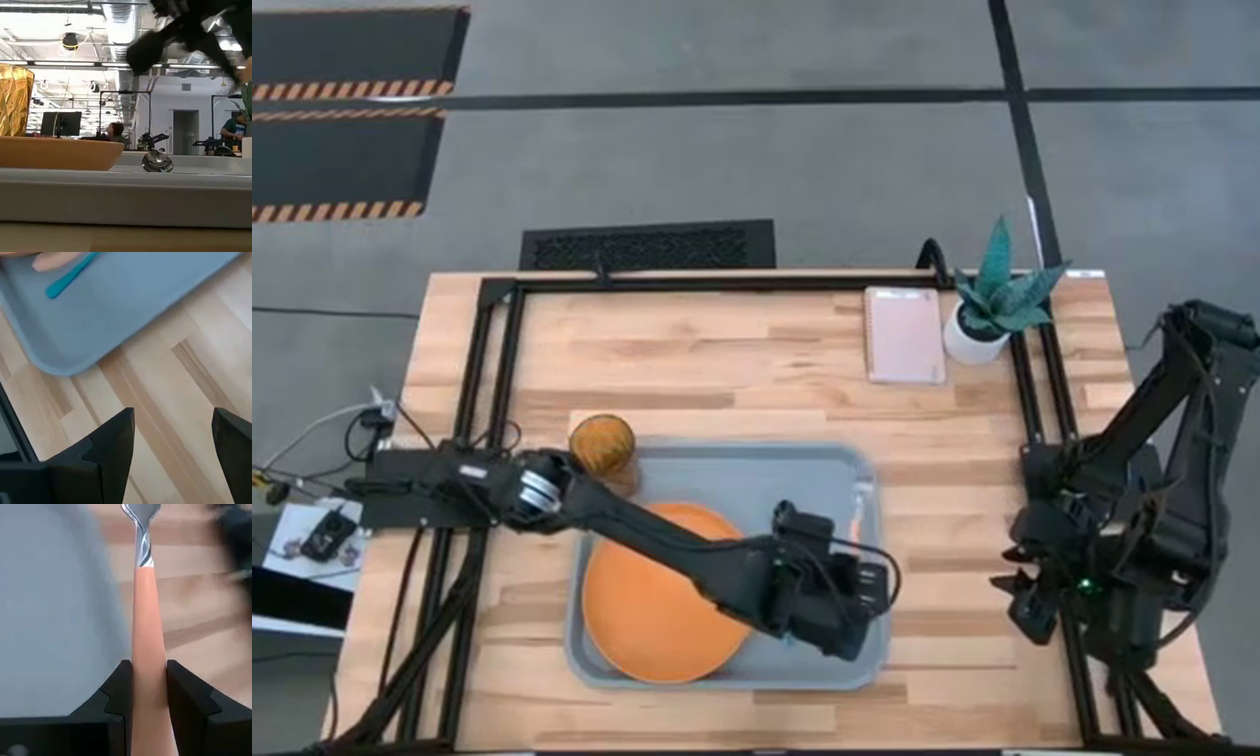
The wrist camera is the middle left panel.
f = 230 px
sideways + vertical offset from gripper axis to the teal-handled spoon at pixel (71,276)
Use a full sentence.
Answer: Aiming the tool tip at the teal-handled spoon at pixel (71,276) without moving forward requires 13.5 cm left and 8.3 cm up.
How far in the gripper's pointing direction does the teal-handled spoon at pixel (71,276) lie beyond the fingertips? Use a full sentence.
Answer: The axial distance from the jaws to the teal-handled spoon at pixel (71,276) is 27.4 cm.
